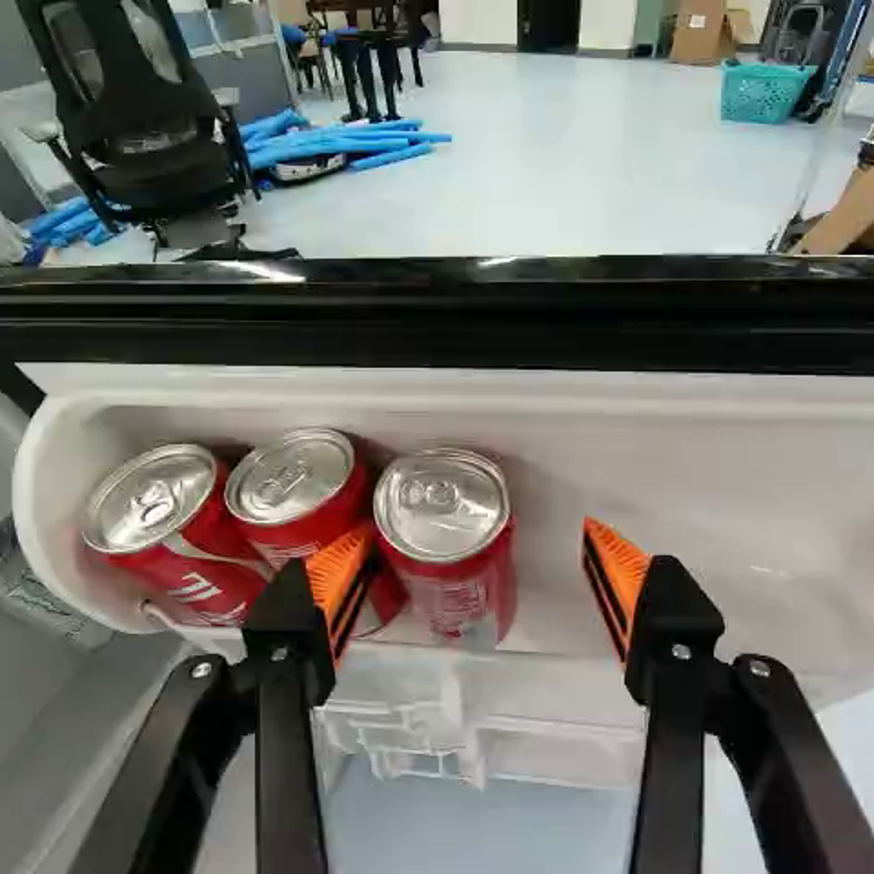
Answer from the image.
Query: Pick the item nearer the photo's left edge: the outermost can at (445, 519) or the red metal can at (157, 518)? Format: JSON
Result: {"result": "the red metal can"}
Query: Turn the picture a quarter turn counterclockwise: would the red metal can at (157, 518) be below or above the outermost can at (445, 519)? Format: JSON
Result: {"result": "below"}
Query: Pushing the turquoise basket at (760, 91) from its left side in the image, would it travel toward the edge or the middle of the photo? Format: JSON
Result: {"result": "the edge"}
